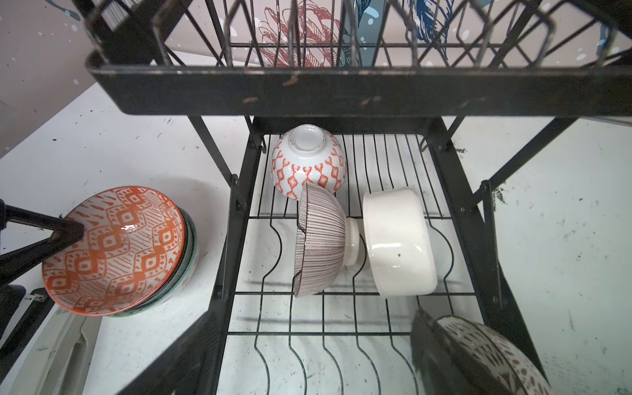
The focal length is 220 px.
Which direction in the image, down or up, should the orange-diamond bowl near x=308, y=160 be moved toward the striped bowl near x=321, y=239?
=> down
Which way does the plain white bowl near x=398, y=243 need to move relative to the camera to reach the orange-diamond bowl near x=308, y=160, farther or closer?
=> farther
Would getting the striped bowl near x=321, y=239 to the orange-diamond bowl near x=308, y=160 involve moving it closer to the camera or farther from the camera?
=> farther
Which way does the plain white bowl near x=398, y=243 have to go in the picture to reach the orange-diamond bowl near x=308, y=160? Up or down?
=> up
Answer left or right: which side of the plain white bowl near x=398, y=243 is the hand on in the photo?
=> left
